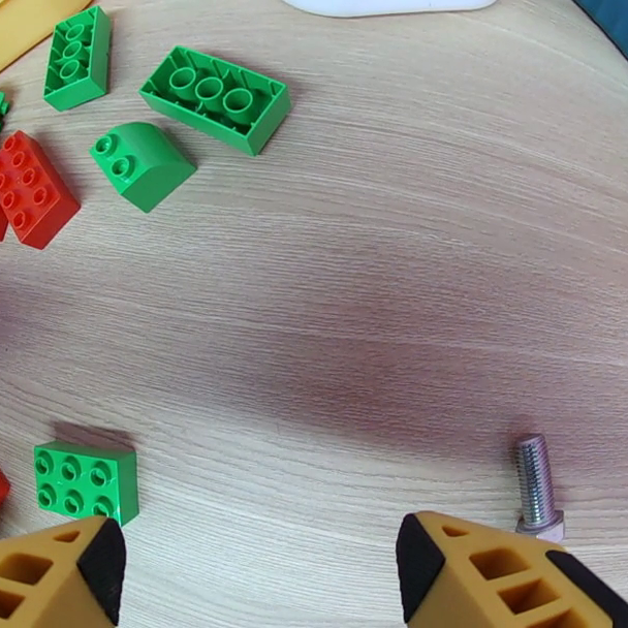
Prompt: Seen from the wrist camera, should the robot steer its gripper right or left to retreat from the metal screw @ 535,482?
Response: left

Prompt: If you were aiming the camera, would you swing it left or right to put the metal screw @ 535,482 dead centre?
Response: right

